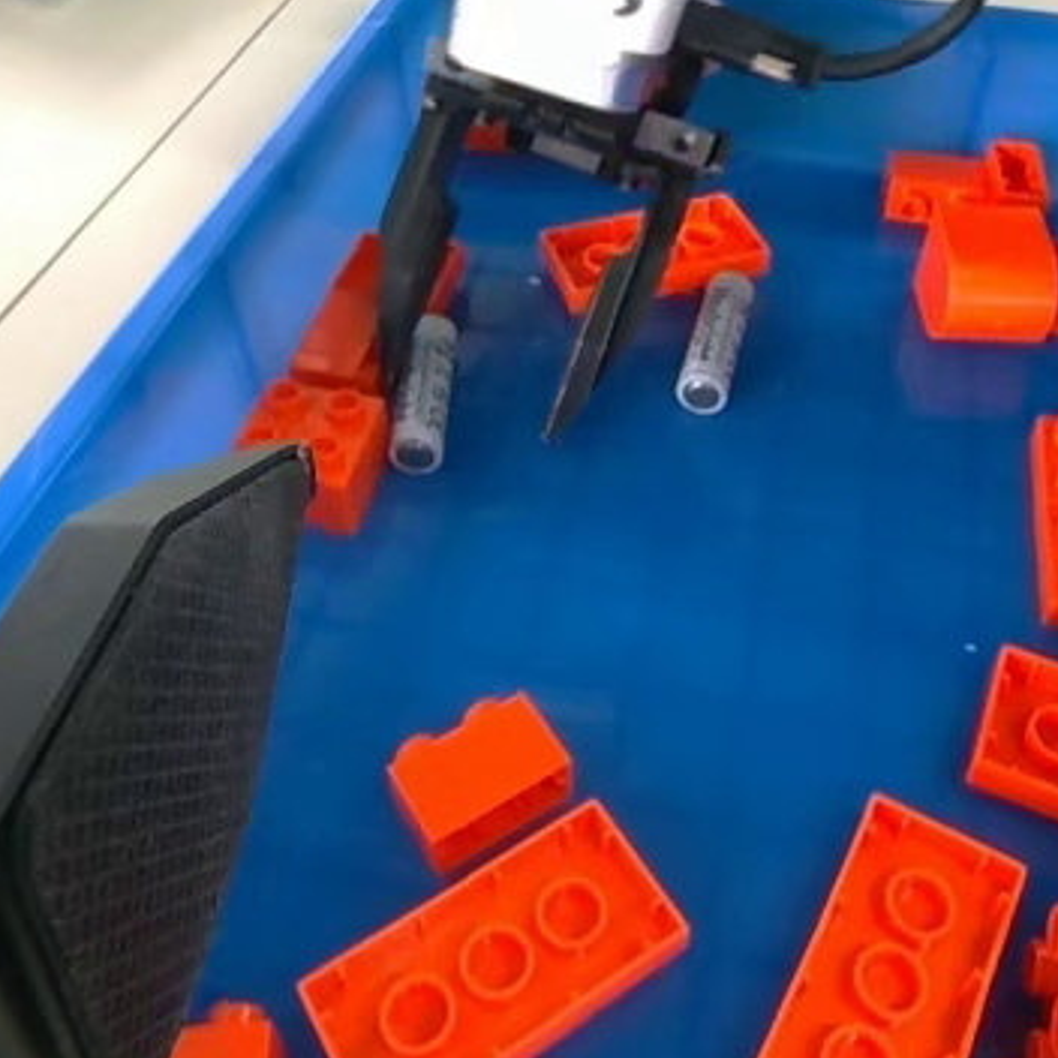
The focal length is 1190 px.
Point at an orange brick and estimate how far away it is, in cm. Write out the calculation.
Location: (470, 782)
Edges: (405, 819), (553, 733)
Size in the image = sqrt((553 - 405)^2 + (819 - 733)^2) = 171 px
Actual size ≈ 3.2 cm
Depth = focal length * actual size / size in the image = 1190 * 3.2 / 171 = 22.3 cm
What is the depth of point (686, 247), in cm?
34.0
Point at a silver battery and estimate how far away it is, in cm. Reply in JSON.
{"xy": [704, 389], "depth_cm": 30.6}
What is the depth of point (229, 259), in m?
0.278
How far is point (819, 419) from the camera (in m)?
0.311
